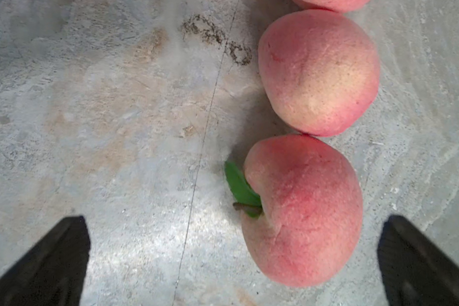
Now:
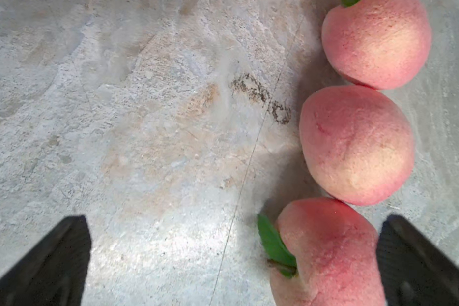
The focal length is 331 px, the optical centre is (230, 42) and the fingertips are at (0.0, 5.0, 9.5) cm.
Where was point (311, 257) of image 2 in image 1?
[272, 191]
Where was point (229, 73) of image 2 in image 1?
[177, 15]
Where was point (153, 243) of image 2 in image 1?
[112, 200]
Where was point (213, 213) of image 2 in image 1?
[175, 164]
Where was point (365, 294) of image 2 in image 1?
[333, 221]
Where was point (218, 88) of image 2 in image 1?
[166, 32]
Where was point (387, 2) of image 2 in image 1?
out of view
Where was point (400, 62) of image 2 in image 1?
out of view
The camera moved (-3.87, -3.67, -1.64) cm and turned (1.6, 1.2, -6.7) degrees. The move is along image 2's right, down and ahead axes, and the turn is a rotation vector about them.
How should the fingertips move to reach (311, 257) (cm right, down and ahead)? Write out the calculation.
Match in image 1: (272, 191)
Lens distortion: small
Corrected for the turn = (272, 191) rotated by (-1.6, -1.2, 6.7) degrees = (247, 205)
Shift in x = 247 - 311 = -64 px
Pixels from centre = 247 - 230 = 17 px
Depth = (focal length * move right - pixels from centre * move ahead) / shift = (331 * (-3.87) - 17 * (-1.64)) / (-64) = (-1280.97 - (-27.88)) / (-64) = -1253.09 / (-64) = 19.6 cm
Right of the camera ~ 4.8 cm
Down from the camera ~ 12.0 cm
Offset = (right, down, depth) - fingertips = (4.8, 12.0, 19.6) - (0.0, 5.0, 9.5) = (4.8, 7.0, 10.1) cm
Is that point where the fingertips would close? no
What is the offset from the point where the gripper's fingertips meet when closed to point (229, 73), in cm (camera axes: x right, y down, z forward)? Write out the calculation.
Match in image 1: (177, 15)
Lens distortion: small
Corrected for the turn = (177, 15) rotated by (-1.6, -1.2, 6.7) degrees = (173, 18)
Shift in x = 173 - 229 = -56 px
Pixels from centre = 173 - 230 = -57 px
Depth = (focal length * move right - pixels from centre * move ahead) / shift = (331 * (-3.87) - (-57) * (-1.64)) / (-56) = (-1280.97 - 93.48) / (-56) = -1374.45 / (-56) = 24.5 cm
Right of the camera ~ -0.1 cm
Down from the camera ~ 2.1 cm
Offset = (right, down, depth) - fingertips = (-0.1, 2.1, 24.5) - (0.0, 5.0, 9.5) = (-0.1, -2.9, 15.0) cm
Is that point where the fingertips would close? no
